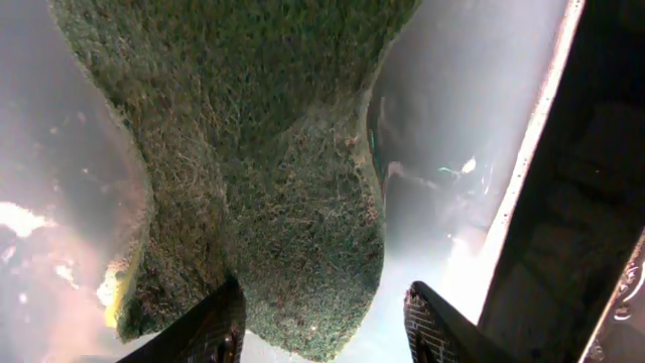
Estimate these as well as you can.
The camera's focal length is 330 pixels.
[request] For this image, determine the depth of pixel x=301, y=328. Round it. Use a full sentence.
[reply] Pixel x=301, y=328 lies at roughly 9 centimeters from the camera.
[request] Of the two, pixel x=232, y=83 and pixel x=537, y=191, which one is farther back? Use a full sentence.
[reply] Of the pair pixel x=232, y=83 and pixel x=537, y=191, the one farther out is pixel x=537, y=191.
[request] What depth would a depth sensor at the camera report for the green sponge seen at x=273, y=182? Round it. Use a full sentence.
[reply] Seen from the camera, the green sponge seen at x=273, y=182 lies at a depth of 8 centimeters.
